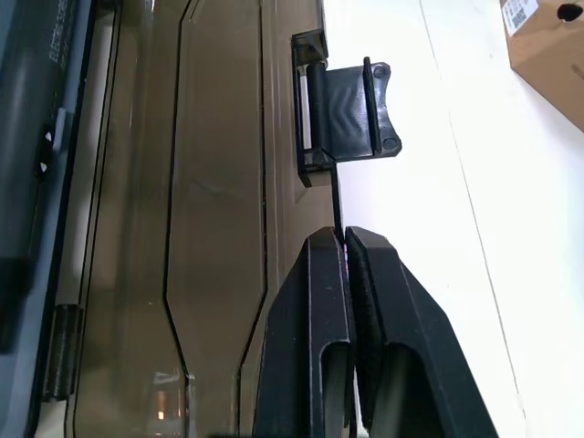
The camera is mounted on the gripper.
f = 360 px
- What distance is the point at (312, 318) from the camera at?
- 6.3 cm.
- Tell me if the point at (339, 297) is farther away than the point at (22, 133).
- No.
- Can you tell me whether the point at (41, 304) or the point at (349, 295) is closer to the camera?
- The point at (349, 295).
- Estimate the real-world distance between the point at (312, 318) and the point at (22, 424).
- 11.8 cm.
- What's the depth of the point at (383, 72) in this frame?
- 11.2 cm.
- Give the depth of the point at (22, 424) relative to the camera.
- 11.7 cm.
